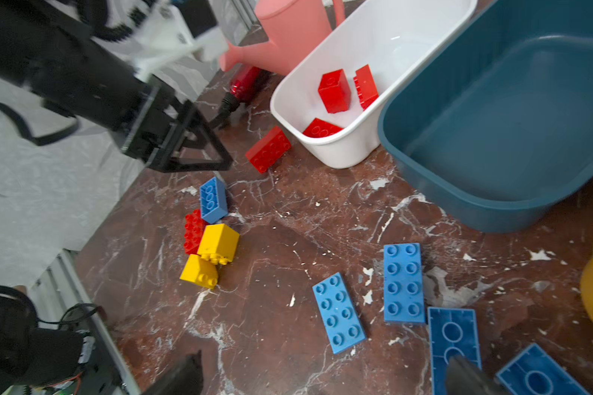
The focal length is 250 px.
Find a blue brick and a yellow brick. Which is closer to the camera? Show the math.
Blue brick: pixel (345, 331), depth ≈ 22.9 cm
Yellow brick: pixel (220, 238), depth ≈ 32.1 cm
Comparison: 22.9 < 32.1
Closer: blue brick
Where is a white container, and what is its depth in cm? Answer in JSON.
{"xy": [395, 30], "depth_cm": 37.6}
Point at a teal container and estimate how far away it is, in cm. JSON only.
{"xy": [553, 78], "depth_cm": 25.5}
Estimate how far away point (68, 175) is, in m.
0.54
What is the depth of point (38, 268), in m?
0.55
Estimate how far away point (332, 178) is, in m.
0.33
